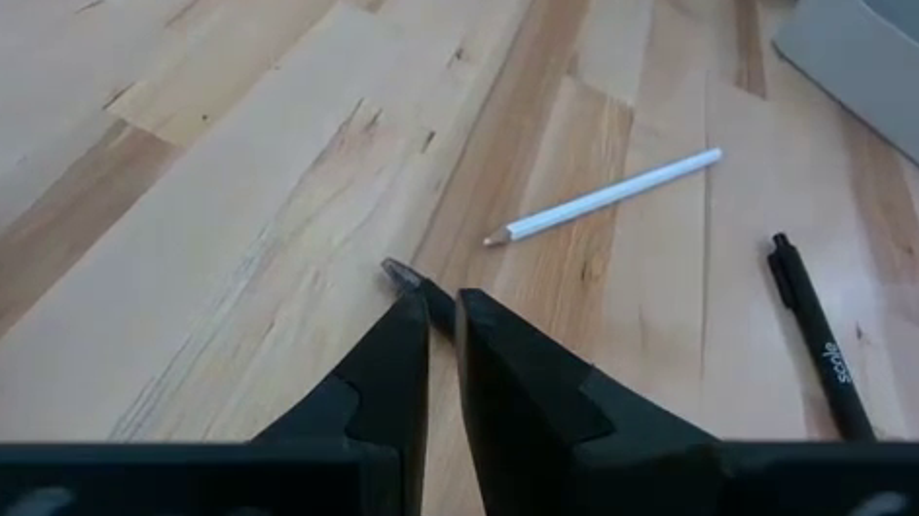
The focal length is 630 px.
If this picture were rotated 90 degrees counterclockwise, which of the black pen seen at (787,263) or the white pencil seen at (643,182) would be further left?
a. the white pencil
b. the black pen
a
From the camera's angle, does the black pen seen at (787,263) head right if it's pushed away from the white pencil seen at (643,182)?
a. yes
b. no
a
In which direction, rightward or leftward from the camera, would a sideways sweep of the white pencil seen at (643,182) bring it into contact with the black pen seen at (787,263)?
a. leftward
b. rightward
b
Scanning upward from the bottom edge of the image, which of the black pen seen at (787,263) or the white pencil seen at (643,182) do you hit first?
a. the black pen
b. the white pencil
a
